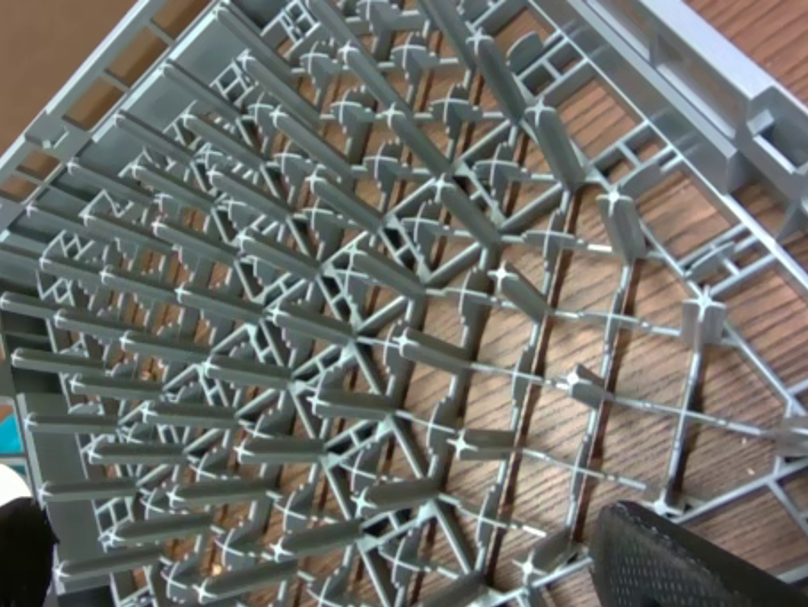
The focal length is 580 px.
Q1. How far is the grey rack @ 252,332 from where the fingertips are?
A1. Approx. 12.3 in

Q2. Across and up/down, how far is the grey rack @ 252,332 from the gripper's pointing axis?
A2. Left: 2.0 in; down: 4.1 in

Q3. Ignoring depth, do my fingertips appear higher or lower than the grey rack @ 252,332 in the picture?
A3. Lower

